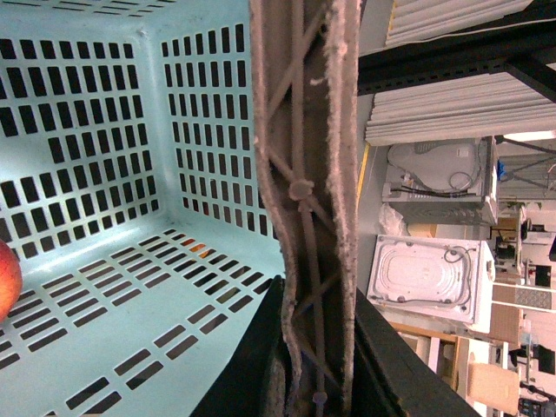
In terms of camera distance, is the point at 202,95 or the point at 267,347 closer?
the point at 267,347

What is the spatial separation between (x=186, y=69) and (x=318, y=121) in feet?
0.886

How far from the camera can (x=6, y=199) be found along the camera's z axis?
0.262 metres

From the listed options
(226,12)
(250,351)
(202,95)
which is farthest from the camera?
(202,95)

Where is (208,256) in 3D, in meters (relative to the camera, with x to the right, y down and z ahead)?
(-0.067, 0.043, 0.333)

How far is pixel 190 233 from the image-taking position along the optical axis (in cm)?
36.5

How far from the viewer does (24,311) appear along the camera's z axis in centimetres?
26.4

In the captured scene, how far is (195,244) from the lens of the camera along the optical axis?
349 mm

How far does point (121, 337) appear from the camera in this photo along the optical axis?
0.250 m

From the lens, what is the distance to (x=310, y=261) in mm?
71

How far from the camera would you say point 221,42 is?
0.269 m

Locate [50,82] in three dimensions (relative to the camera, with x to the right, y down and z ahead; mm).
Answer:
(-174, -100, 263)

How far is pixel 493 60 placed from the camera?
64.1cm

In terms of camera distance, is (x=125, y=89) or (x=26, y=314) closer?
(x=26, y=314)

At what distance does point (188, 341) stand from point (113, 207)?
0.154m

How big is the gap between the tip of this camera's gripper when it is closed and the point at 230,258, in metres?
0.240

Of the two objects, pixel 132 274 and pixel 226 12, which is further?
pixel 132 274

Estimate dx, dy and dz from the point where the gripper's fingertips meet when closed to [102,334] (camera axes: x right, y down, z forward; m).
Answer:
(-0.137, 0.068, 0.149)

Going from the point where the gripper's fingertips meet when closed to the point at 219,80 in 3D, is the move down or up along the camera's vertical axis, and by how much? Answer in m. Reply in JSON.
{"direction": "up", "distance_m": 0.130}

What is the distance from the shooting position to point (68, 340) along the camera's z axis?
0.245m

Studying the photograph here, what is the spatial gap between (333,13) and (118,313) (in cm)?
27.1

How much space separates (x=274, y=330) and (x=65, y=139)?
0.929ft

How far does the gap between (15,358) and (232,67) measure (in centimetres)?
25.7

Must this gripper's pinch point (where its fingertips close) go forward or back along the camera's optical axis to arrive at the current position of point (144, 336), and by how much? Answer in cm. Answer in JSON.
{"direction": "forward", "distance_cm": 14.9}

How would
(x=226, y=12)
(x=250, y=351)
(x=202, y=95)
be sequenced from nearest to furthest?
(x=250, y=351) < (x=226, y=12) < (x=202, y=95)

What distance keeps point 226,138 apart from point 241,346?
254 millimetres

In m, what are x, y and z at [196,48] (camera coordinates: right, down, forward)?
(-0.067, -0.136, 0.286)
